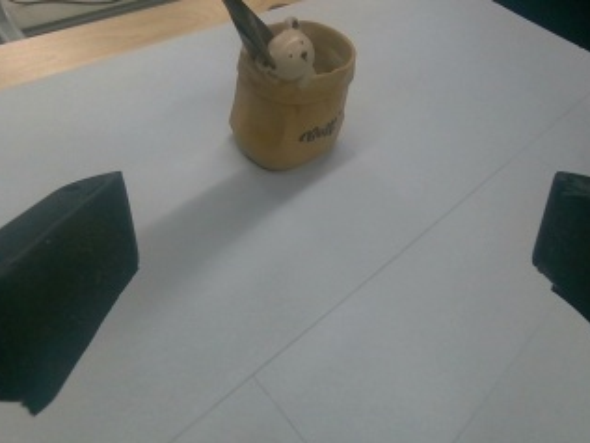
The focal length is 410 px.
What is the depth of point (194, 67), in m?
0.365
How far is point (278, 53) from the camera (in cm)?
22.3
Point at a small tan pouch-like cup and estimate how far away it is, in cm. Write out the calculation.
Position in the image: (287, 114)
Edge pixels: (236, 87), (343, 103)
Size in pixels = sqrt((343 - 236)^2 + (103 - 87)^2) = 108 px
Physical size ≈ 7.3 cm
Depth = focal length * physical size / size in pixels = 410 * 7.3 / 108 = 27.7 cm
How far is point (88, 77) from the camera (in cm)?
33.9
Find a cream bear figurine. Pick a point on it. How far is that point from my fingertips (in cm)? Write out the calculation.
Where the fingertips would meet: pixel (326, 205), depth ≈ 10.8 cm
Cream bear figurine: pixel (291, 49), depth ≈ 22.2 cm
Forward = object depth - fingertip depth = 22.2 - 10.8 = 11.4 cm
Right of the fingertips ≈ -1.5 cm
Down from the fingertips ≈ -9.1 cm
Total distance = sqrt(forward^2 + right^2 + down^2) = sqrt(11.4^2 + (-1.5)^2 + (-9.1)^2) = 14.7 cm
